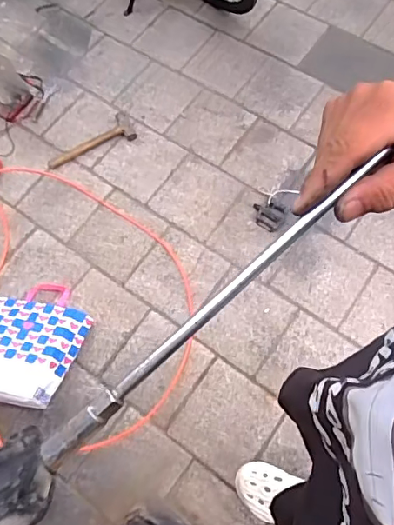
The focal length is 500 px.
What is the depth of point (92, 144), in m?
1.737
